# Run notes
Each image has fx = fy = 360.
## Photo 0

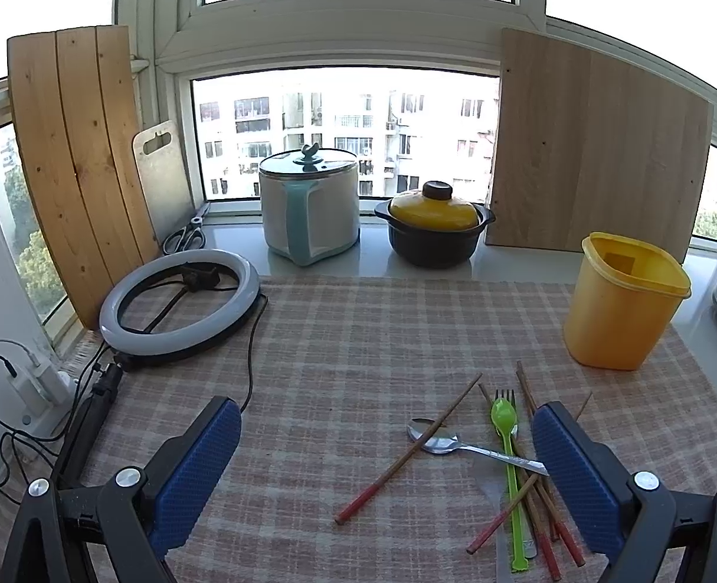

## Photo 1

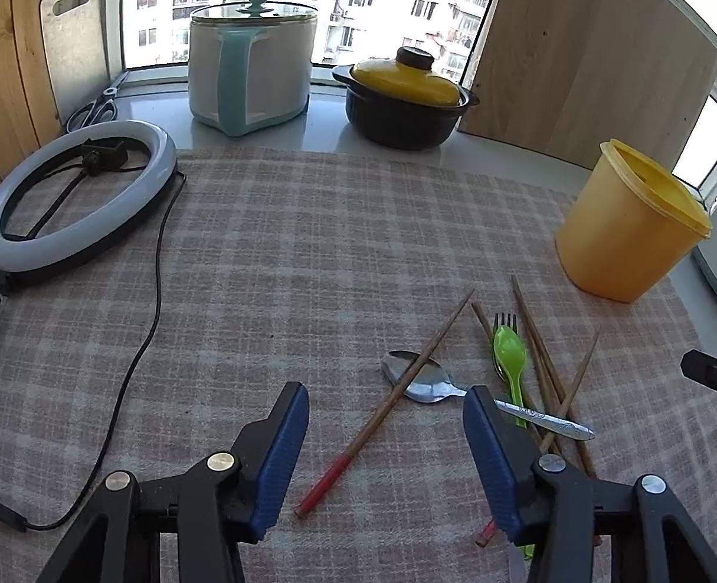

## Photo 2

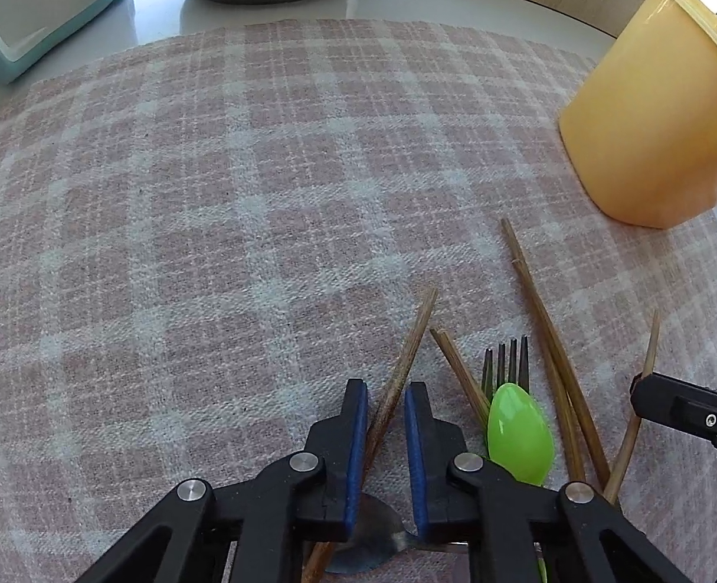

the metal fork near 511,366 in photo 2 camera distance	136 millimetres
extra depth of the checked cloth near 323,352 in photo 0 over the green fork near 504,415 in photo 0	111 millimetres
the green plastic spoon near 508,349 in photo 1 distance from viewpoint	246 millimetres
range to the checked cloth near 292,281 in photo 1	282 millimetres
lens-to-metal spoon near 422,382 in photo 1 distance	242 millimetres
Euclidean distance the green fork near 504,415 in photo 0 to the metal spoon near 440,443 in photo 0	67 millimetres
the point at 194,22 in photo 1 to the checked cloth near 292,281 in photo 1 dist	341 millimetres
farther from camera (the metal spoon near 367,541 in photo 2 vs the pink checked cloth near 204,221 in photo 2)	the pink checked cloth
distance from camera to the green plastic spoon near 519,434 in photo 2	107 millimetres
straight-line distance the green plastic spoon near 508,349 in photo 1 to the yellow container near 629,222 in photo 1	173 millimetres
